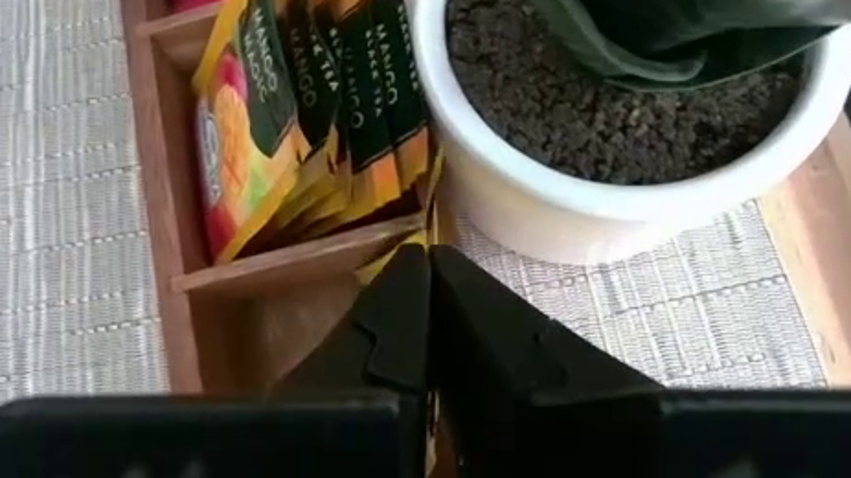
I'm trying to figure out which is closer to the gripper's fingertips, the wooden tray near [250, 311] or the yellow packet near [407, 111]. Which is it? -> yellow packet
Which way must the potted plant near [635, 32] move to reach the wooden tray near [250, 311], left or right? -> left
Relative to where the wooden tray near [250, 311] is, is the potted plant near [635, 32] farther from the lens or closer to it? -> closer
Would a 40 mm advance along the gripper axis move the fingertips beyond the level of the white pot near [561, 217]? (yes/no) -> Yes.
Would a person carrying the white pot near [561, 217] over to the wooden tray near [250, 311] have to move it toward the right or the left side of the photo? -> left
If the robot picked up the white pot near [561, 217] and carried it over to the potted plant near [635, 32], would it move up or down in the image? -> up
